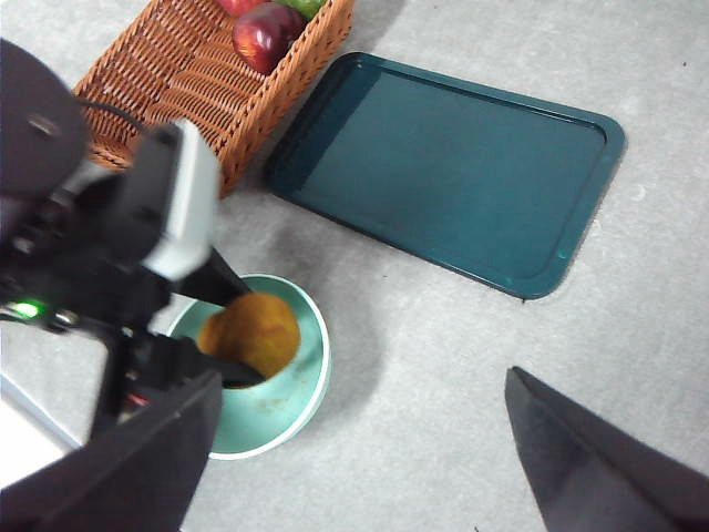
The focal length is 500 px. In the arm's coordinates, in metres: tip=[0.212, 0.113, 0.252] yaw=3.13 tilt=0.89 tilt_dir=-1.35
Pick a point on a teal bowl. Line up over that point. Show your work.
Teal bowl: at (264, 415)
Going straight down, the gripper lands at: (458, 476)
Offset right in the picture ~ -0.128 m
Offset up in the picture ~ 0.039 m
Picture right, in the arm's axes = (cos(yaw), sin(yaw)) = (cos(3.13), sin(3.13)) = (-1.000, 0.012)
Picture up, in the arm's axes = (-sin(yaw), cos(yaw)) = (-0.012, -1.000)
Move = offset right * picture right + offset up * picture up = -0.128 * (-1.000, 0.012) + 0.039 * (-0.012, -1.000) = (0.128, -0.041) m
New position = tip + move = (0.212, 0.113) + (0.128, -0.041) = (0.340, 0.072) m
Distance to move = sqrt(0.128**2 + (-0.041)**2) = 0.134 m
Lined up before moving (within 0.02 m)? 0.134 >= 0.02, so no
